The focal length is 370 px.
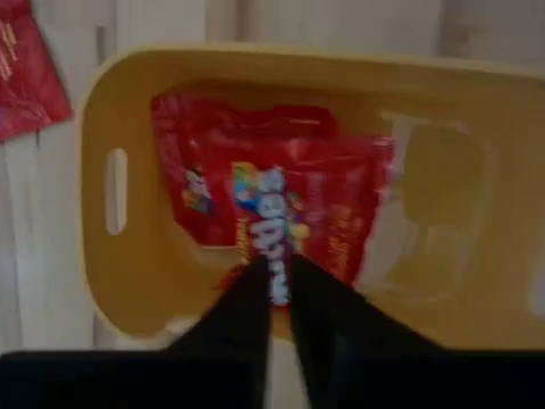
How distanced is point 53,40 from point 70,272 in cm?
12.2

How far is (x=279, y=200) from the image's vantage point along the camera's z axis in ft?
0.421

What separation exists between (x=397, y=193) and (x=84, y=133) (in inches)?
4.82

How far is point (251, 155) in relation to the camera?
0.418 feet

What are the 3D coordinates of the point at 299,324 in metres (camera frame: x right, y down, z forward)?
(0.006, 0.030, 0.091)

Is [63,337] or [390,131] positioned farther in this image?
[63,337]

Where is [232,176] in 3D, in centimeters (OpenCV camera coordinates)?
(-1.5, -1.0, 13.0)

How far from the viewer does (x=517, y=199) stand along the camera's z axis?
15.2cm

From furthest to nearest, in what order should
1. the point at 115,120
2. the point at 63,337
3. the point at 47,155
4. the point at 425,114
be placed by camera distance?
the point at 63,337
the point at 47,155
the point at 425,114
the point at 115,120

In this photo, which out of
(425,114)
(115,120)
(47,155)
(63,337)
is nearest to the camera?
(115,120)

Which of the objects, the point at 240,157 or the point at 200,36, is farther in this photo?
the point at 200,36

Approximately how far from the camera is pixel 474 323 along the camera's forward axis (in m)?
0.157

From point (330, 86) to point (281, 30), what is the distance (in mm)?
37

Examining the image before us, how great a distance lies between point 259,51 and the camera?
0.103 metres

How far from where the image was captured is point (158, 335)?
13.8cm

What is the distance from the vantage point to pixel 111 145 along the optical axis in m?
0.125

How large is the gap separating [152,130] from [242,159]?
0.040m

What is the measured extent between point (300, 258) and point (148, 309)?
0.073 m

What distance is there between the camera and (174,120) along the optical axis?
0.134 metres

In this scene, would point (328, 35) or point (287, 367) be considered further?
point (287, 367)

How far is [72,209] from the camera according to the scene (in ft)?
0.616

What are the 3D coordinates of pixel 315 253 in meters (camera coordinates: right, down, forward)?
(0.015, 0.017, 0.131)

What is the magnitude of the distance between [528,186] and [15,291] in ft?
0.879
